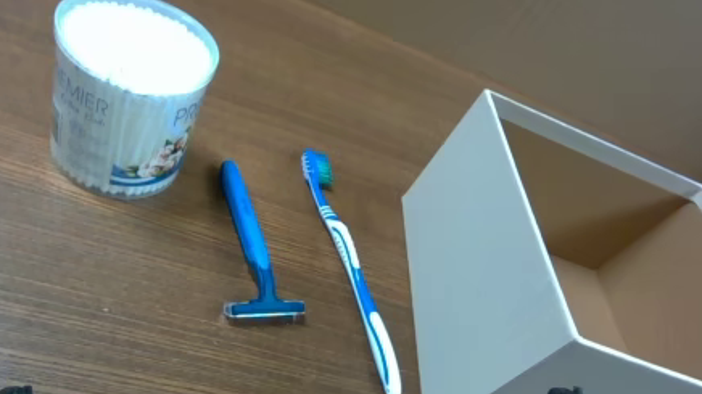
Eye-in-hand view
Taking the blue-and-white toothbrush located at x=351, y=272 as the reference, point x=237, y=8 is farther away by 18.5 cm.
The camera sees the round white-lidded jar located at x=131, y=92 at a depth of 23.0 cm.
The blue razor located at x=251, y=245 lies at roughly 28.3 cm from the camera.
